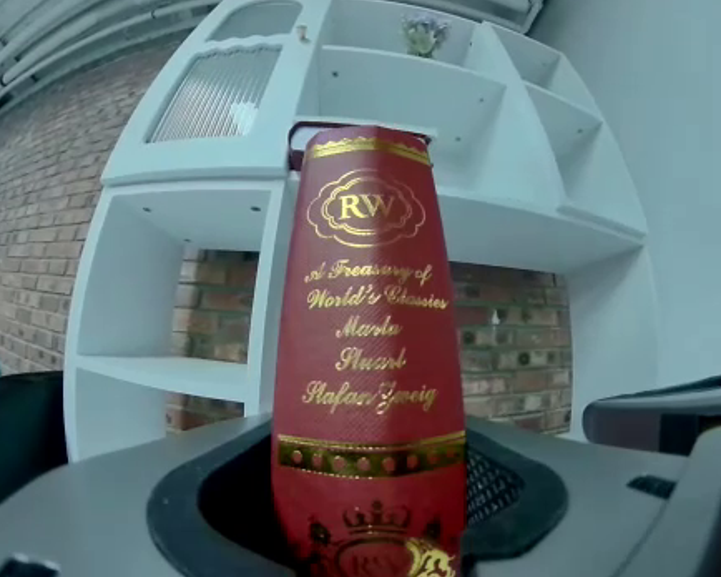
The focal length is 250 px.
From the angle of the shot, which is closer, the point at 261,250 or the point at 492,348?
the point at 261,250

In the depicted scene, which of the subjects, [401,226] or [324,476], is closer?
[324,476]

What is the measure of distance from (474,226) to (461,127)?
33.1 cm

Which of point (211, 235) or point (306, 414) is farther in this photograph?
point (211, 235)

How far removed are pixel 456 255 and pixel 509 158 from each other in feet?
0.750

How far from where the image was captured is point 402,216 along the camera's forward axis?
0.299 ft

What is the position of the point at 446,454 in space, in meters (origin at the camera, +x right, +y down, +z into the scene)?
(0.028, 0.054, 0.071)

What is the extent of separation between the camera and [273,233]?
27.7 cm

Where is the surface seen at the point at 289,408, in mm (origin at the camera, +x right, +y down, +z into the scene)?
(-22, 38, 74)

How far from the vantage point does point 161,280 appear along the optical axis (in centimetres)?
41.2

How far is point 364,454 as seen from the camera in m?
0.065

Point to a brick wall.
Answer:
[22,200]

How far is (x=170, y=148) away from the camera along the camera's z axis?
0.902 ft

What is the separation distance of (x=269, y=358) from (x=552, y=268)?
66.8 centimetres

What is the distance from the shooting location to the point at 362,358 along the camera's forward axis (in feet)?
0.240

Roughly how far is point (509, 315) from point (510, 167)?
37.9 centimetres

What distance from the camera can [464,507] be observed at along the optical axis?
70mm

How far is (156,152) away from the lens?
0.894 ft

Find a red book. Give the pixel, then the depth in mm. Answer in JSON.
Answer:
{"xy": [369, 393], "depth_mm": 70}
